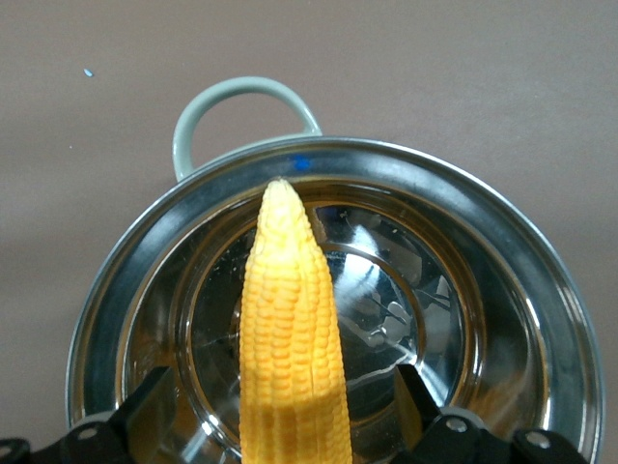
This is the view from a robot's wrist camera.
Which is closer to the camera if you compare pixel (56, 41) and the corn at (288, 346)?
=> The corn at (288, 346) is nearer the lens.
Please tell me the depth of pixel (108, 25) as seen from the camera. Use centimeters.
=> It's roughly 28.6 cm from the lens.
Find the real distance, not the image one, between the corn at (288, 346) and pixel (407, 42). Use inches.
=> Just about 9.5 in.
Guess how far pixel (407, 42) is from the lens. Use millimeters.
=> 277 mm or so.
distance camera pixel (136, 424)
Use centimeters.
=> 11.5 cm or so.
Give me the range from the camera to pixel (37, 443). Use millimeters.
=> Approximately 294 mm.
